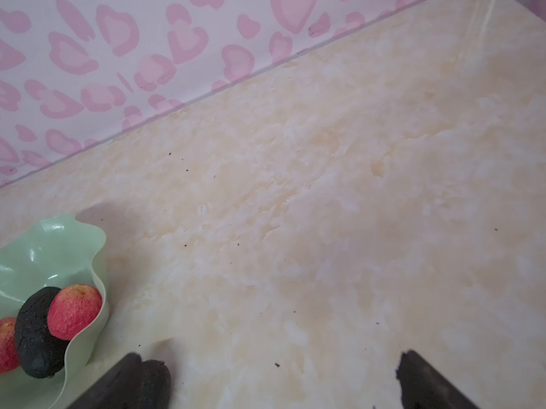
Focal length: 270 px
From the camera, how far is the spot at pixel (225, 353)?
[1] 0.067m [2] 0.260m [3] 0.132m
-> [2]
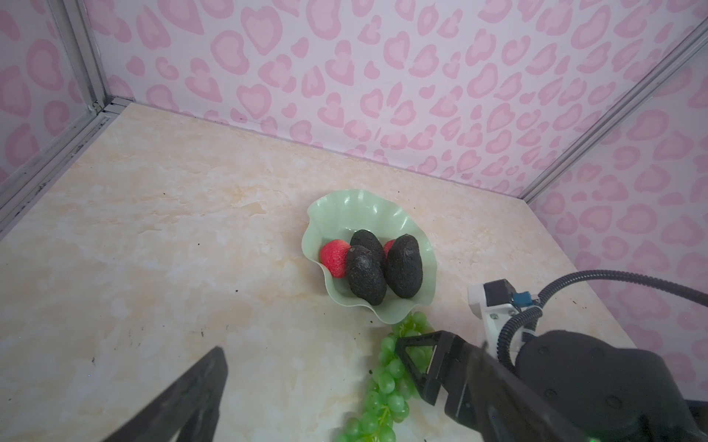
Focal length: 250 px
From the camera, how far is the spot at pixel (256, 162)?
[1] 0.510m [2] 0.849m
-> [1]
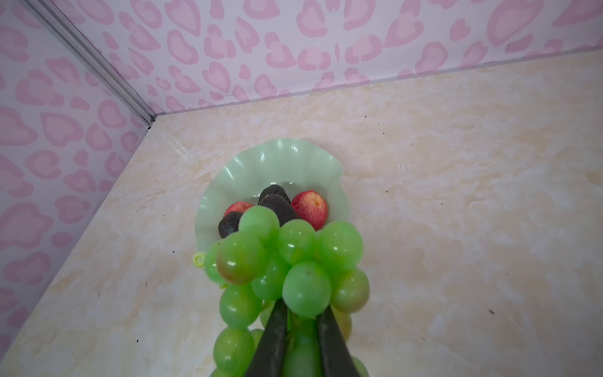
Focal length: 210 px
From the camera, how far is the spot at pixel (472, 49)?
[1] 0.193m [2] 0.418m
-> [2]
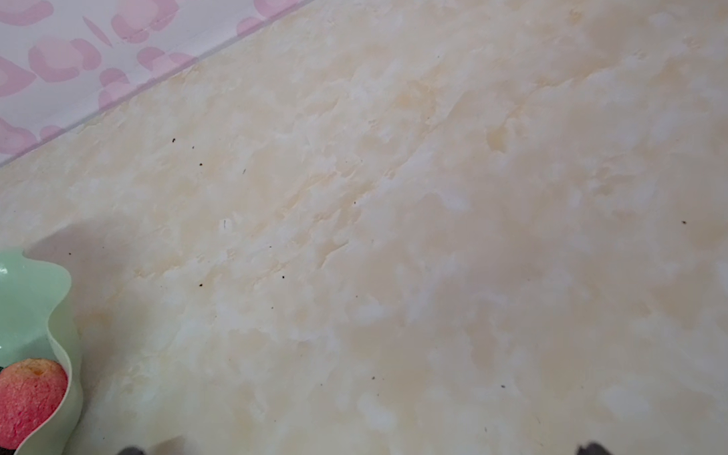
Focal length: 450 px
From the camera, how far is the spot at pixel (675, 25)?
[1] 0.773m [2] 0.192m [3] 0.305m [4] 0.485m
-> [3]
